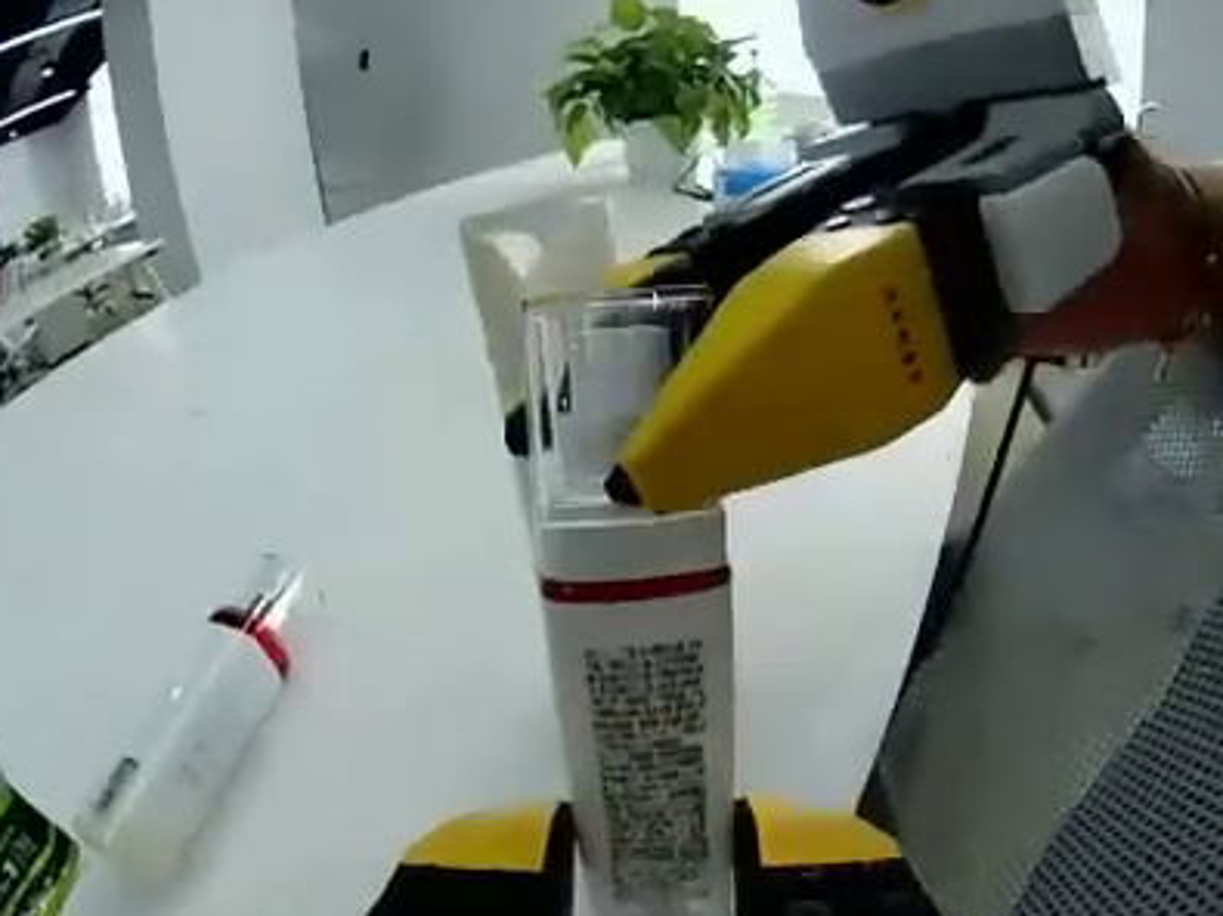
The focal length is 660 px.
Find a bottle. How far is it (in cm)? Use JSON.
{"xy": [636, 583], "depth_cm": 8.9}
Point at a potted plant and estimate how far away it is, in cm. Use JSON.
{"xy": [654, 75], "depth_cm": 92.0}
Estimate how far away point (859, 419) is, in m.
0.081
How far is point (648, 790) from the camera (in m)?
0.096
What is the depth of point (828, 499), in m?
0.346
